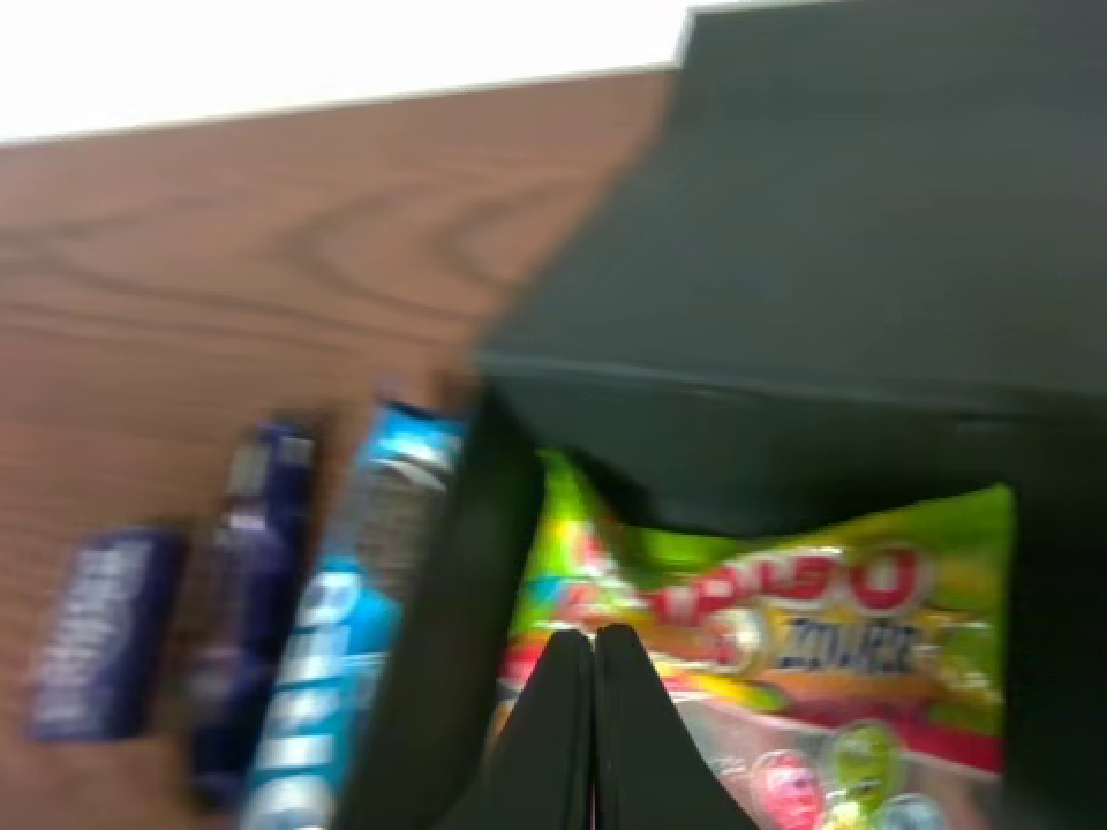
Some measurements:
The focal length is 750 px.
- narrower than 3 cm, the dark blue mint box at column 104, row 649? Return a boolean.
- False
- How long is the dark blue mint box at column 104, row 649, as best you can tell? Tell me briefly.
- Maybe 7.5 cm.
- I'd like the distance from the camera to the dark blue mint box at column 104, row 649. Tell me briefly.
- 27.1 cm from the camera.
